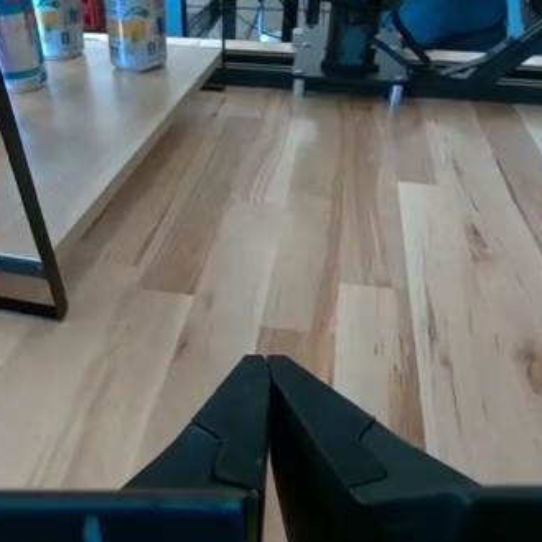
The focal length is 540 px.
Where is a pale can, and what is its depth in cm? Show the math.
Position in the image: (137, 45)
Endpoints: (107, 28), (165, 28)
Apparent size = 165 - 107 = 58 px
Real size ≈ 5.5 cm
Distance = focal length × real size / apparent size = 540 × 5.5 / 58 = 51.2 cm
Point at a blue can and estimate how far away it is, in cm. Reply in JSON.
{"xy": [20, 68], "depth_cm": 47.5}
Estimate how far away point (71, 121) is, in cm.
43.9
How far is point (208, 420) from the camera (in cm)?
7.5
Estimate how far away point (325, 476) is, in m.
0.07
